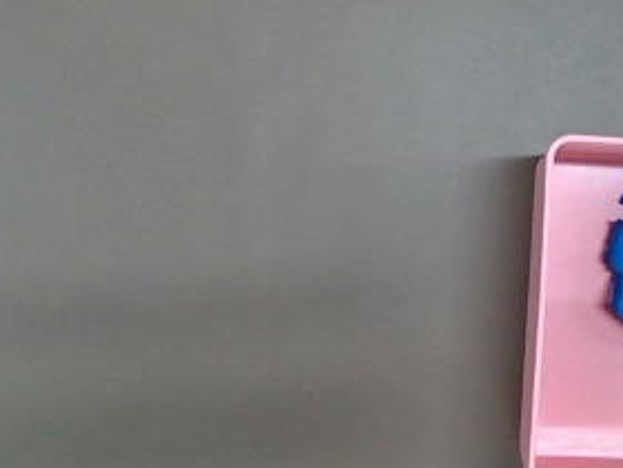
Input: please estimate depth for the spot at <366, 298>
(Unit: cm) Round it.
Output: 62
Input: please estimate depth for the spot at <557, 56>
(Unit: cm) Round it.
Output: 59
Input: please estimate depth for the spot at <123, 360>
(Unit: cm) Round it.
Output: 64
Input: please estimate depth for the spot at <229, 41>
(Unit: cm) Round it.
Output: 62
Input: please estimate depth for the spot at <105, 302>
(Unit: cm) Round it.
Output: 64
Input: please estimate depth for the spot at <238, 189>
(Unit: cm) Round it.
Output: 62
